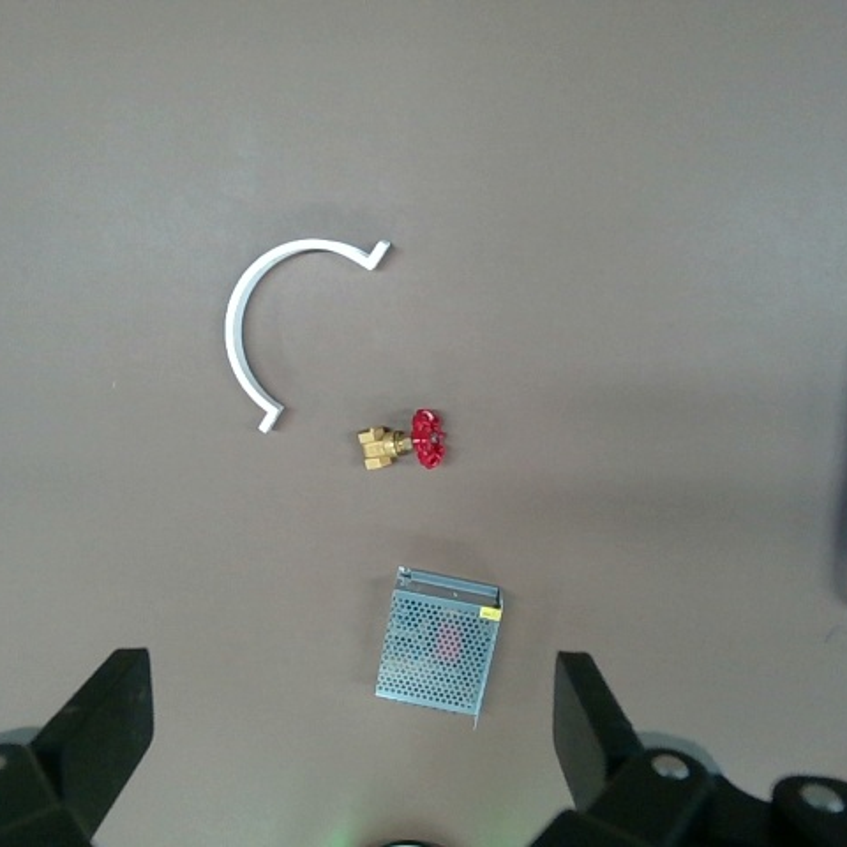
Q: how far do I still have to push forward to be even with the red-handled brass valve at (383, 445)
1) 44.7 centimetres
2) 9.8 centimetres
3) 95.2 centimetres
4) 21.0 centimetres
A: 1)
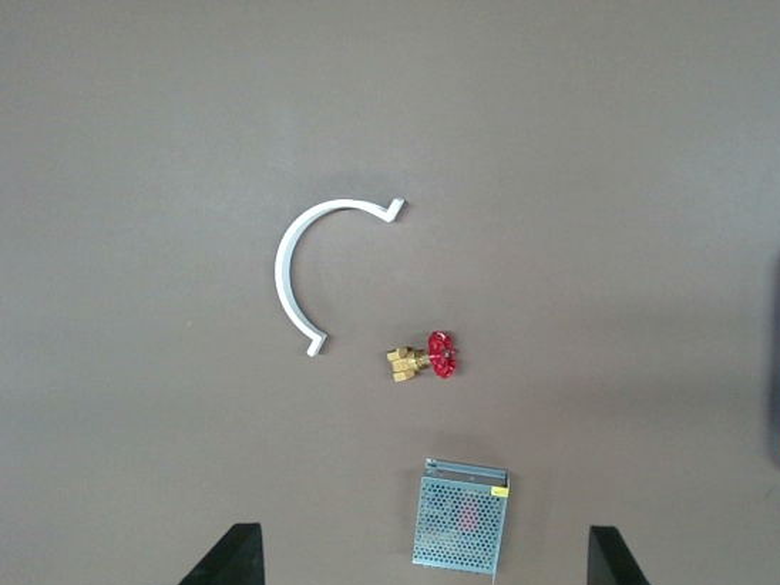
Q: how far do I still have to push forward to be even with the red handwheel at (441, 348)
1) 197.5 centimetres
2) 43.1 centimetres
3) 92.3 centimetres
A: 2)
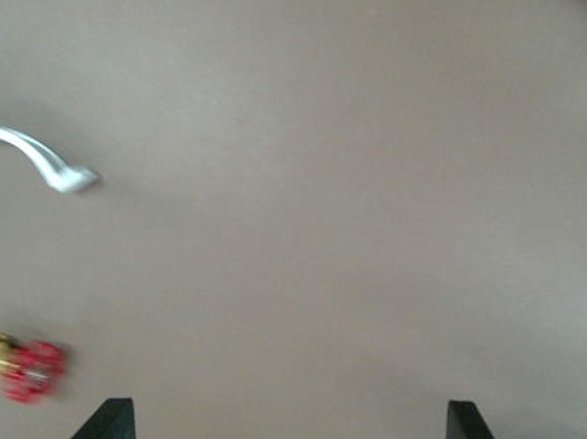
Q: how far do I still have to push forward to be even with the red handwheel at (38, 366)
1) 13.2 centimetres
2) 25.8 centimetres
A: 2)
